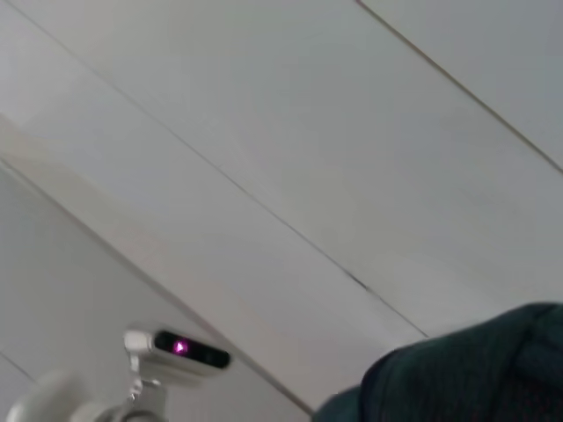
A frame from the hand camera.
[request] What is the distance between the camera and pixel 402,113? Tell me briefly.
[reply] Roughly 18.9 inches.
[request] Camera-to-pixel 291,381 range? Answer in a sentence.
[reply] The camera is 51.3 inches from pixel 291,381.
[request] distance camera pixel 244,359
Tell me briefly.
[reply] Approximately 54.2 inches.
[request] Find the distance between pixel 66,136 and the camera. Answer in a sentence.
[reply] Pixel 66,136 sits about 36.1 inches away.
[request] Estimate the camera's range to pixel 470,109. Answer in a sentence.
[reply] It's 17.5 inches away.
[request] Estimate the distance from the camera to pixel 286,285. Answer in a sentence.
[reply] It's roughly 33.6 inches from the lens.
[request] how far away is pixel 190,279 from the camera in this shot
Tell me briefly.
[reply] 44.9 inches, roughly.
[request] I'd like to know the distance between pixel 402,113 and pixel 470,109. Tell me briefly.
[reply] roughly 2.4 inches
